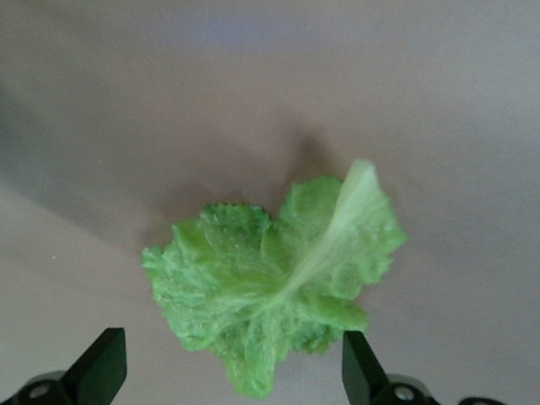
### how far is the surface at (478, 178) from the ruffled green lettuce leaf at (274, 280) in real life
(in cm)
Around 10.2cm.

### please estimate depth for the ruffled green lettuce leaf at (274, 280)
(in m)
Around 0.180m.

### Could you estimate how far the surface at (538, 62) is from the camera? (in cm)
About 13.6cm from the camera.

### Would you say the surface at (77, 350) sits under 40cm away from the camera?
yes

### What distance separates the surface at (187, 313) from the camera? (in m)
0.217m.

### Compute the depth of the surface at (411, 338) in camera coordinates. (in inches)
It's roughly 8.2in from the lens.

